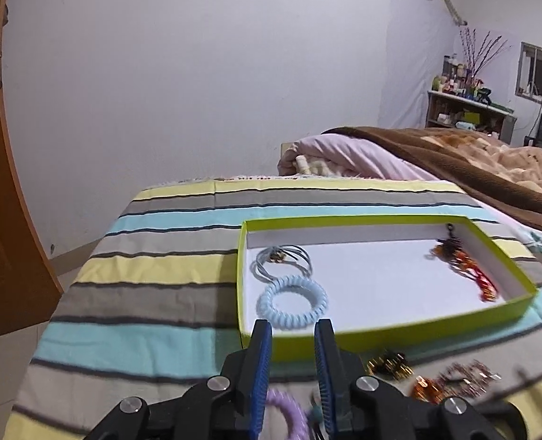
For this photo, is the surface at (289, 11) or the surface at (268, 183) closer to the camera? surface at (268, 183)
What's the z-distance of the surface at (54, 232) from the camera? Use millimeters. 1029
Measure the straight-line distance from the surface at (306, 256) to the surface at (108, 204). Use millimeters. 1156
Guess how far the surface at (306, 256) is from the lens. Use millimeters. 278
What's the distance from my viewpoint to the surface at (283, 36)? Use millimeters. 1239
